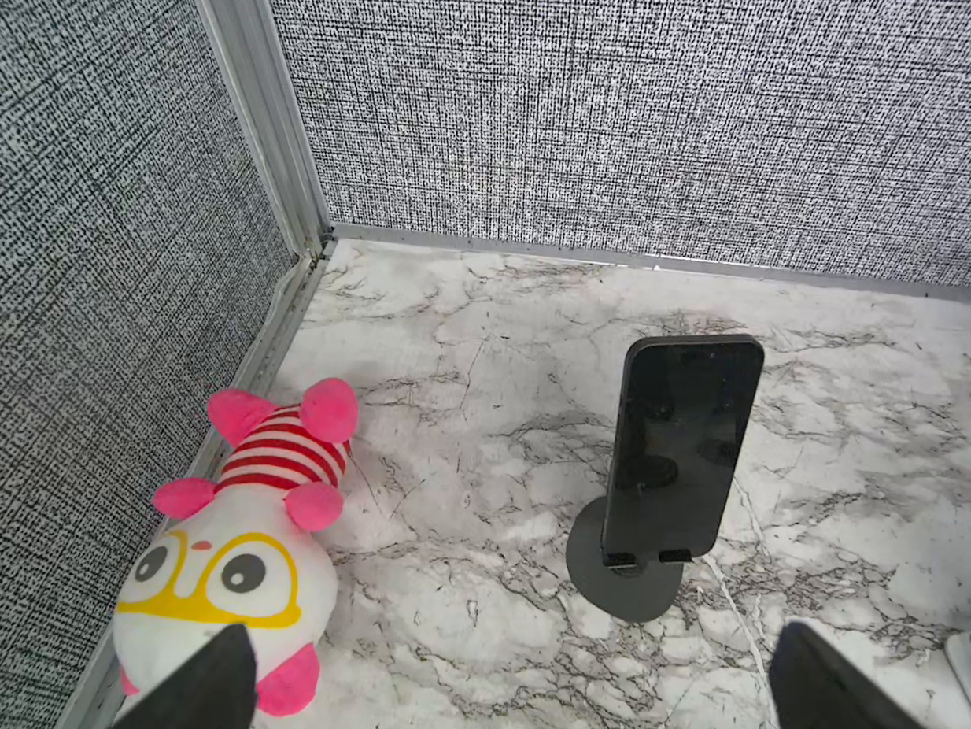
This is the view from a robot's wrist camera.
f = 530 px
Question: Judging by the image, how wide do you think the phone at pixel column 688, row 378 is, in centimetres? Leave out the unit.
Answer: 7.2

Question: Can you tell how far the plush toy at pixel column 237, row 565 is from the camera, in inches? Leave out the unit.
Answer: 11.8

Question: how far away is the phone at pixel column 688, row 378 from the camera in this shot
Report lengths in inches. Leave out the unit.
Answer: 10.7

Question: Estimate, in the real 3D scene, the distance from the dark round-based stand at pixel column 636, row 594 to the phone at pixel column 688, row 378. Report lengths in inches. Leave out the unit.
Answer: 7.0

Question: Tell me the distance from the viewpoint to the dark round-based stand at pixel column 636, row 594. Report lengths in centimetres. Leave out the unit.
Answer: 37.1

